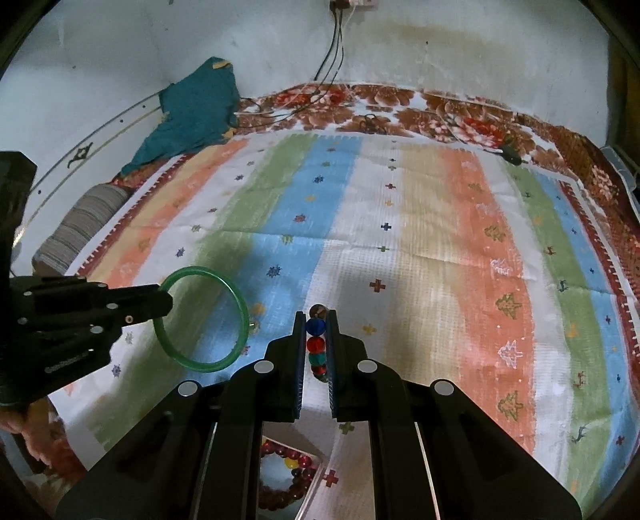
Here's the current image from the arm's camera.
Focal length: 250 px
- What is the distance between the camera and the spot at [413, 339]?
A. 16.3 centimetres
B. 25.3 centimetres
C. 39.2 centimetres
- B
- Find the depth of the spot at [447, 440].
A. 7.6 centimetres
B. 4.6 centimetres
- B
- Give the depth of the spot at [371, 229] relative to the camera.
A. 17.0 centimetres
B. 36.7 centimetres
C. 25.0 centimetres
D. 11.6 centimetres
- B
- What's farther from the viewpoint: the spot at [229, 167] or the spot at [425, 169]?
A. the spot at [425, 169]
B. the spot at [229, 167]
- B
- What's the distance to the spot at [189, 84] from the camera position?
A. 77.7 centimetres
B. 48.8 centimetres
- A
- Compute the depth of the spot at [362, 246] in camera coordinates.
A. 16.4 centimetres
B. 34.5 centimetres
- B
